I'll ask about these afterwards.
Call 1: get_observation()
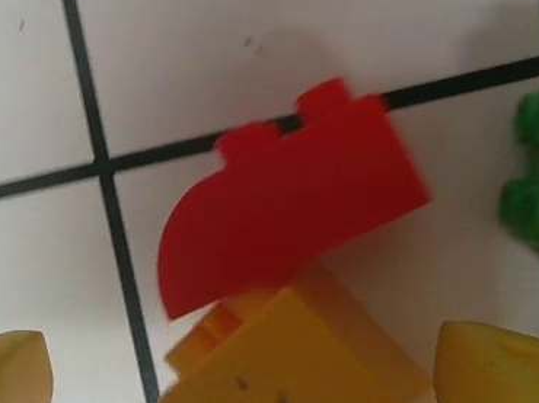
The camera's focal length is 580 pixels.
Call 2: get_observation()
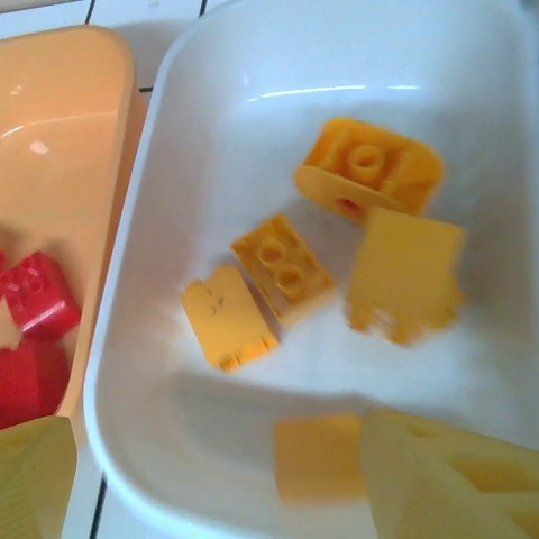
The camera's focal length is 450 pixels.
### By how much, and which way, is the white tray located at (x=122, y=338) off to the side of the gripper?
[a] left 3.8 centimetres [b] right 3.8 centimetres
[a]

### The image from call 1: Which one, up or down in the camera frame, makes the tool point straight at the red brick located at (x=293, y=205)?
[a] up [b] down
[a]

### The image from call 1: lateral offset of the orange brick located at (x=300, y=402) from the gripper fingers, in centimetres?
right 1.0 centimetres

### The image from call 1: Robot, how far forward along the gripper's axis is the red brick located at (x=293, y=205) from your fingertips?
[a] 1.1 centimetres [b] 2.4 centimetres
[a]

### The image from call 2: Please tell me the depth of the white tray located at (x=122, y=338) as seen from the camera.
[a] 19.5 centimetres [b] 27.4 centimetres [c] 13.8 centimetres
[a]

